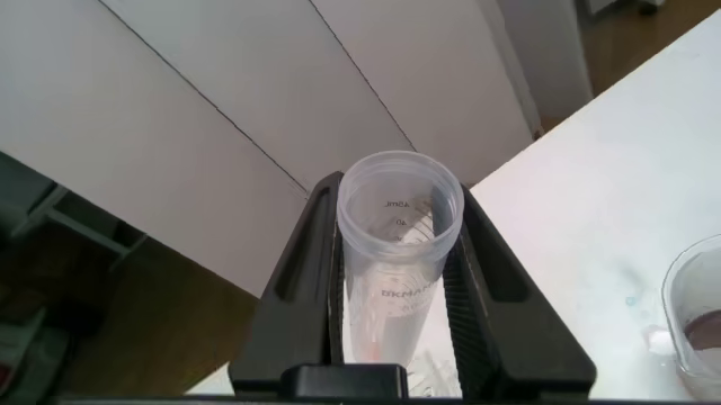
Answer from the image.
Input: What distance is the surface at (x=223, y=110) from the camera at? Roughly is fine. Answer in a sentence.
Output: From where the picture was taken, the surface at (x=223, y=110) is about 1.08 m away.
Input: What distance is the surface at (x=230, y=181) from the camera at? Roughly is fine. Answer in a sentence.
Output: From where the picture was taken, the surface at (x=230, y=181) is about 1.12 m away.
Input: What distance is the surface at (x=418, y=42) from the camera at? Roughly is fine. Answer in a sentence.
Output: From where the picture was taken, the surface at (x=418, y=42) is about 0.95 m away.
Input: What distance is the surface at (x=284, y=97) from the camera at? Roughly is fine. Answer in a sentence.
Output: From where the picture was taken, the surface at (x=284, y=97) is about 1.10 m away.
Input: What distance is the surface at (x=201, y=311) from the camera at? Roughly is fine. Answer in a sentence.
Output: From where the picture was taken, the surface at (x=201, y=311) is about 2.09 m away.
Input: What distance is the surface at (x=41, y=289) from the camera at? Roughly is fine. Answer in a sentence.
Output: From where the picture was taken, the surface at (x=41, y=289) is about 2.77 m away.
